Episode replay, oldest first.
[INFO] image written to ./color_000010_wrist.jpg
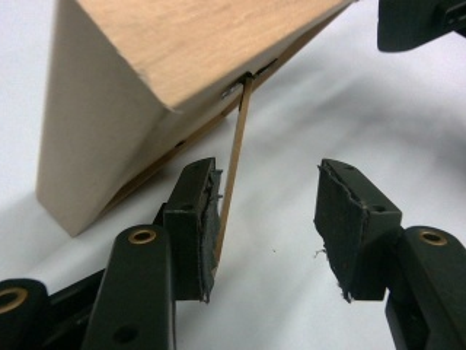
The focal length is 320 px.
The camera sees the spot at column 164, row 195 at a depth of 17 cm.
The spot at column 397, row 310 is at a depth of 7 cm.
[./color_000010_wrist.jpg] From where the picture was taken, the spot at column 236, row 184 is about 18 cm away.
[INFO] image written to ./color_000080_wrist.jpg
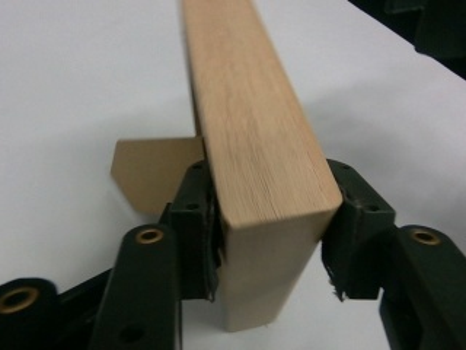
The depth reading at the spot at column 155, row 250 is 7 cm.
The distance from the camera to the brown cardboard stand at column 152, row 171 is 17 cm.
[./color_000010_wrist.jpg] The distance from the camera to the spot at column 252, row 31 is 7 cm.
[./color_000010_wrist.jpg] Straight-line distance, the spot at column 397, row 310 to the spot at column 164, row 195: 13 cm.
